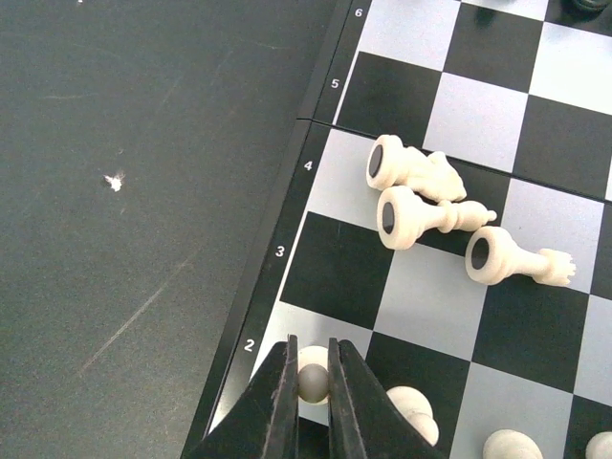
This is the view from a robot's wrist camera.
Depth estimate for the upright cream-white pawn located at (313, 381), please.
9.7 cm
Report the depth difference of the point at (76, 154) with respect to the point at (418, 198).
4.0 cm
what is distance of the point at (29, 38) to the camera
16.4 cm
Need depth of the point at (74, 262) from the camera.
14.3 cm
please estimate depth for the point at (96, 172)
15.0 cm
